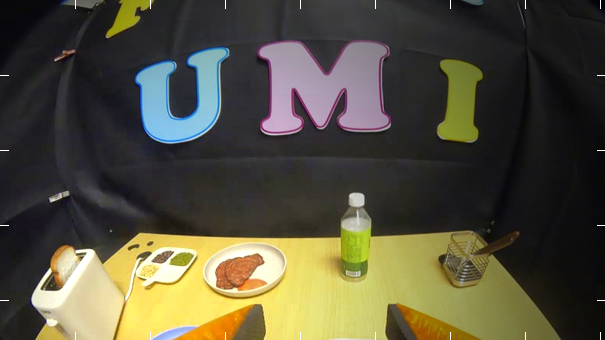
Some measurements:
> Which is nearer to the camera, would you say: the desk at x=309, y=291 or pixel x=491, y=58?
the desk at x=309, y=291
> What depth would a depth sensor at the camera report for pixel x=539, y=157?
roughly 58.2 centimeters
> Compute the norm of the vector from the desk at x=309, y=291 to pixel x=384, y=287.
roughly 16.2 centimeters
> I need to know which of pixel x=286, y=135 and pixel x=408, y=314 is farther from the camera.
pixel x=286, y=135
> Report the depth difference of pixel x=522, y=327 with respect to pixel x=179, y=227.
roughly -57.1 centimeters
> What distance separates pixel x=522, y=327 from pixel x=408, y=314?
roughly 41.8 centimeters
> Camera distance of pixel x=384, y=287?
roughly 45.3 centimeters
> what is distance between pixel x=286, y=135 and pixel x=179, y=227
roughly 51.5 centimeters
